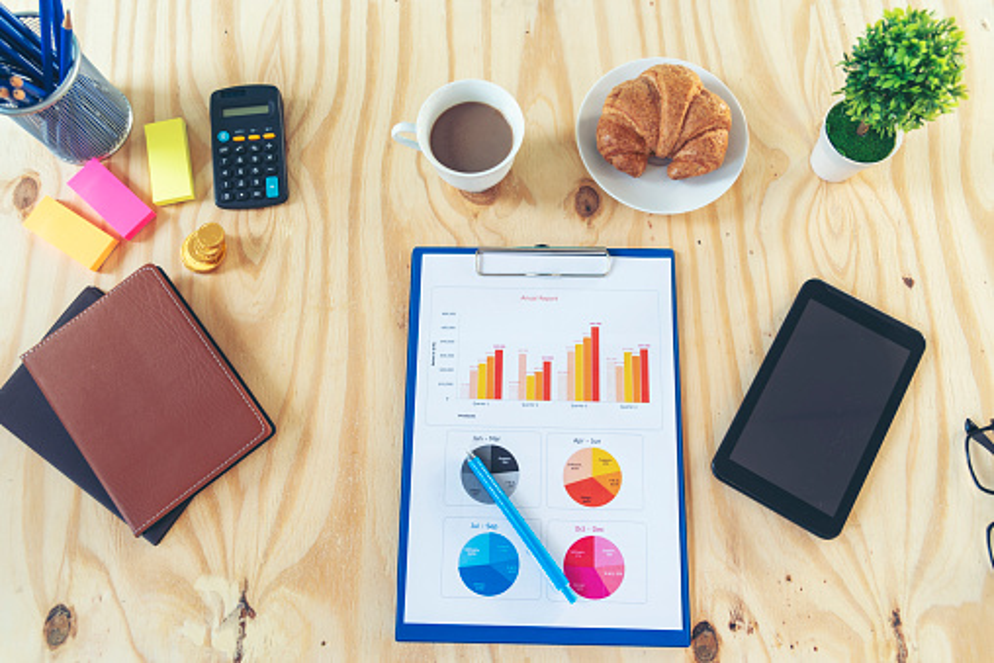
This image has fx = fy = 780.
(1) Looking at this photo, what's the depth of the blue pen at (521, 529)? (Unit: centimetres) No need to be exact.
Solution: about 60 cm
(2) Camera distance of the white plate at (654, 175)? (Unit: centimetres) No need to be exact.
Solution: about 66 cm
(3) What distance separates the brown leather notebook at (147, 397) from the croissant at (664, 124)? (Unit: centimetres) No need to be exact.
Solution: about 46 cm
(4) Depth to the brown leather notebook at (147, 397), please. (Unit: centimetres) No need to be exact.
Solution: about 62 cm
